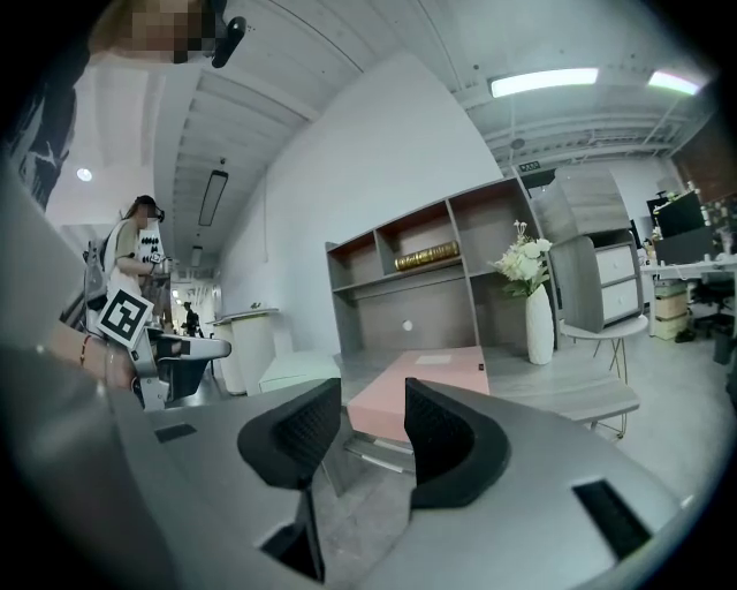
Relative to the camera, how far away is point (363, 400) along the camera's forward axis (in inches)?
12.01

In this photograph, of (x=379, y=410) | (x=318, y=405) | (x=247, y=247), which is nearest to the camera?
(x=318, y=405)

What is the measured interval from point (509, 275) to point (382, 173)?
81.3 cm

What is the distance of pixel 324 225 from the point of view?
1.100m

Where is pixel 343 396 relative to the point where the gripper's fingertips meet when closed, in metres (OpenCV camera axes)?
(-0.061, 0.223, 0.324)

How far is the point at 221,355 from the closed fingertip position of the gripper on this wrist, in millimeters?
221

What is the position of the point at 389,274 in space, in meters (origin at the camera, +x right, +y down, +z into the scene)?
(0.082, -0.080, 0.675)

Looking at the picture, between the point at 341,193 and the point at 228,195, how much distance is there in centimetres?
237.5

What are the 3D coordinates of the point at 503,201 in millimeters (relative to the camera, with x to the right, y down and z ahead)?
(511, -357, 514)

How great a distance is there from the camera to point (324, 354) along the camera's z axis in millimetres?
697

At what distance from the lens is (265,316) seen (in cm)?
114.4

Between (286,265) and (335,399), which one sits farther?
(286,265)

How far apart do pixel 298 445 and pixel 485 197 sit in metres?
0.772

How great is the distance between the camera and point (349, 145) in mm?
954

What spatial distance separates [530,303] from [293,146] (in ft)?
7.360

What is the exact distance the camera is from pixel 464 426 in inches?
2.14

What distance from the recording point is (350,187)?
95.7 centimetres

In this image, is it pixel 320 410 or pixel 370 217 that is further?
pixel 370 217

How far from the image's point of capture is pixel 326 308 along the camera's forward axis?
1112mm

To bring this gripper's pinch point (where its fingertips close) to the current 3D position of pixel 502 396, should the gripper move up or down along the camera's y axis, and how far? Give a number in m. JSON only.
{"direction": "down", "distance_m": 0.152}

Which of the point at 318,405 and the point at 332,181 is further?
the point at 332,181

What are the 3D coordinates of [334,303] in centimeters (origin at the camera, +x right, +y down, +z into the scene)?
(-17.3, 4.2, 86.5)

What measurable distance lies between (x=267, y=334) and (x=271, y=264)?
30.71 inches

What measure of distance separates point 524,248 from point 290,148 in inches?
86.29

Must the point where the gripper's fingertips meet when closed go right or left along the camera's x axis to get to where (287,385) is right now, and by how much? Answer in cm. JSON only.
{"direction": "left", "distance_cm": 23.1}

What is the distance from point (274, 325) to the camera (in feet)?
5.213

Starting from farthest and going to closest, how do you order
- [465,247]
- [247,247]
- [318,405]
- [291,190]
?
[247,247] > [291,190] > [465,247] > [318,405]
